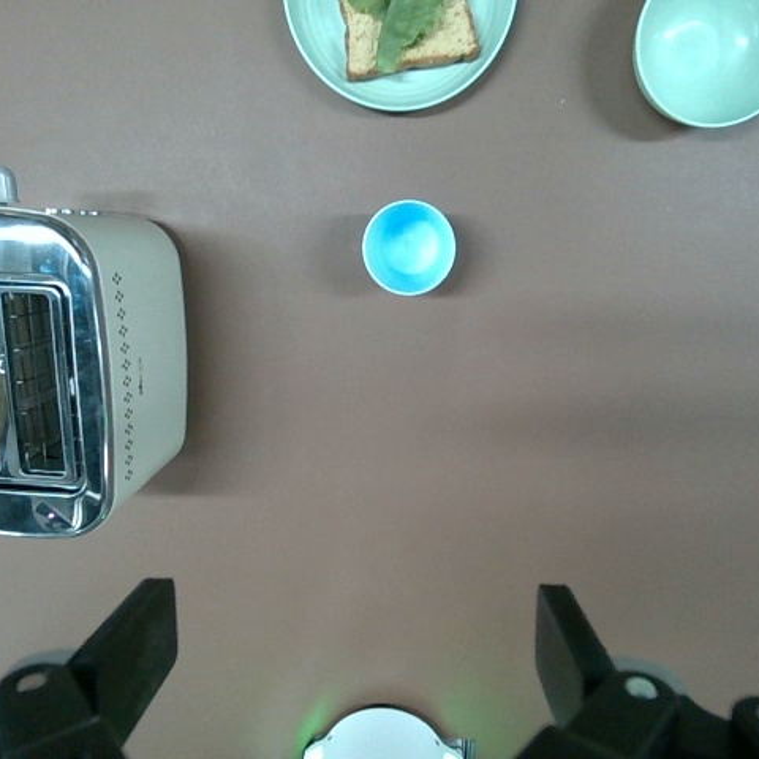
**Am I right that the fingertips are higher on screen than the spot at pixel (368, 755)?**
Yes.

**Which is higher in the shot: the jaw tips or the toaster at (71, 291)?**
The toaster at (71, 291).

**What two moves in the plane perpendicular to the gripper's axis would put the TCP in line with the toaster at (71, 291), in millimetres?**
218 millimetres left, 105 millimetres up.

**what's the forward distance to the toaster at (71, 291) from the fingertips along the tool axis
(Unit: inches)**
10.8 inches.

